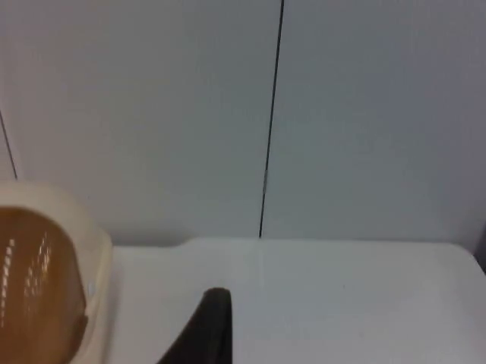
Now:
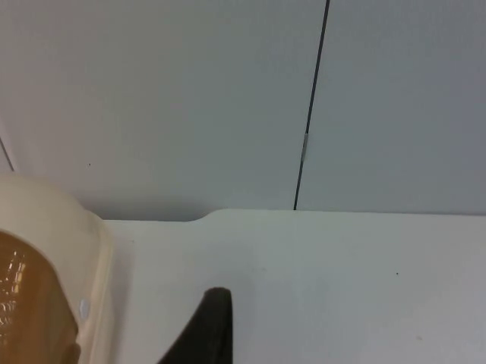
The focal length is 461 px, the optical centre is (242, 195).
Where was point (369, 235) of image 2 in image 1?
[321, 256]
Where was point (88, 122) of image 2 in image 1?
[90, 161]
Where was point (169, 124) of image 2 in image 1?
[156, 162]
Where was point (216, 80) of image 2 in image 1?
[195, 127]
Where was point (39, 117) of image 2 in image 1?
[50, 157]
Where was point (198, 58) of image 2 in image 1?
[181, 109]
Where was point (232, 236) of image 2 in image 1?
[207, 258]
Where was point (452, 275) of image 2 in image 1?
[389, 286]
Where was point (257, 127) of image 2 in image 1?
[227, 164]
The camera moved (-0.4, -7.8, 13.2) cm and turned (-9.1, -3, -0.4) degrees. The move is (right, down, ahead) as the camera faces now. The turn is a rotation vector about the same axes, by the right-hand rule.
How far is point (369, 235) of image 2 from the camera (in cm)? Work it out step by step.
Match in image 1: (321, 256)
Lens distortion: small
With the camera's turn undone = (321, 256) rotated by (9.1, 3, 0.4) degrees = (345, 183)
Disparity in y = 183 - 235 = -52 px
Pixels from centre = 183 - 195 = -12 px
Depth = (focal length * move down - pixels from centre * move ahead) / disparity = (461 * (-7.8) - (-12) * 13.2) / (-52) = (-3595.8 - (-158.4)) / (-52) = -3437.4 / (-52) = 66.1 cm
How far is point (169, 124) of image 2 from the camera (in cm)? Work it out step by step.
Match in image 1: (156, 162)
Lens distortion: small
With the camera's turn undone = (156, 162) rotated by (9.1, 3, 0.4) degrees = (180, 87)
Disparity in y = 87 - 124 = -37 px
Pixels from centre = 87 - 195 = -108 px
Depth = (focal length * move down - pixels from centre * move ahead) / disparity = (461 * (-7.8) - (-108) * 13.2) / (-37) = (-3595.8 - (-1425.6)) / (-37) = -2170.2 / (-37) = 58.7 cm
